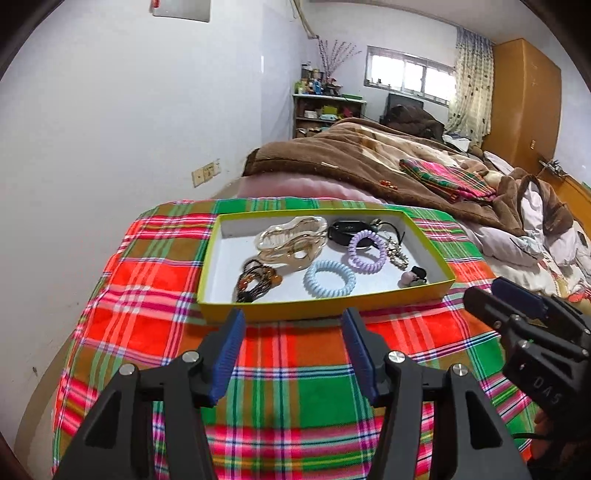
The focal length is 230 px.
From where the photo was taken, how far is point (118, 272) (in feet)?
0.79

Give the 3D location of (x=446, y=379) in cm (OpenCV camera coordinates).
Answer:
(5.8, 4.8, 6.1)

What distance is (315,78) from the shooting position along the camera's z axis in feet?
6.38

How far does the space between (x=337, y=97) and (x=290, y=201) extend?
2.08m

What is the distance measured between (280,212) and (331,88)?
2276 mm

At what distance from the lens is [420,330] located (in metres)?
0.20

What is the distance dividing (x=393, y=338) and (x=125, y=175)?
0.99 m

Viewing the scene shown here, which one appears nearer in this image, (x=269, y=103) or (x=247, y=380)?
(x=247, y=380)

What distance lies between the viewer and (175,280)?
24.0cm

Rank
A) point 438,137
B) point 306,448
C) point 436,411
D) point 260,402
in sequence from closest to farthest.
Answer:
point 436,411
point 306,448
point 260,402
point 438,137

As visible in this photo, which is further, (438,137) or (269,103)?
(438,137)

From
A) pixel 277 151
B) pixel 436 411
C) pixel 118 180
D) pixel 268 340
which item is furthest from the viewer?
pixel 118 180

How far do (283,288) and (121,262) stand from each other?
232 mm

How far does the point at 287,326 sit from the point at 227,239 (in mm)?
157

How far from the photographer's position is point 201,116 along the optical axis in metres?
0.97

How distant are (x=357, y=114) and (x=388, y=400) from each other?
2477 millimetres

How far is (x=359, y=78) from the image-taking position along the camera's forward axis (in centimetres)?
190.9

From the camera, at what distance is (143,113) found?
64.8cm

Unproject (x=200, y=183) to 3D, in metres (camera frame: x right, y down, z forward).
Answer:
(-0.512, -0.391, 1.154)

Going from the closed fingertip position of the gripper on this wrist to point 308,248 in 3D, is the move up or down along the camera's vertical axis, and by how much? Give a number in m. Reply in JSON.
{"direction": "up", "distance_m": 0.041}

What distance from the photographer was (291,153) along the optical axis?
1.754 feet

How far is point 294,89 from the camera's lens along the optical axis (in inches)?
74.19

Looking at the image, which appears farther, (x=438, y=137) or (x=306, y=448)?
(x=438, y=137)

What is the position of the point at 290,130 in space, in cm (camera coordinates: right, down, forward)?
(-1.6, -128.0, 212.1)

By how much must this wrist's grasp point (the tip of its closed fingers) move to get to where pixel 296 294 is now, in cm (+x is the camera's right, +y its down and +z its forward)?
(0.4, 0.8, 10.4)

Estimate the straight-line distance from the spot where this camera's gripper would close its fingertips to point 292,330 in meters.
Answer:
0.08

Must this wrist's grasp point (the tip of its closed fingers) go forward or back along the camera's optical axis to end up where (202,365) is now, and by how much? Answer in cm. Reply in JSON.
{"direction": "back", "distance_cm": 5.6}
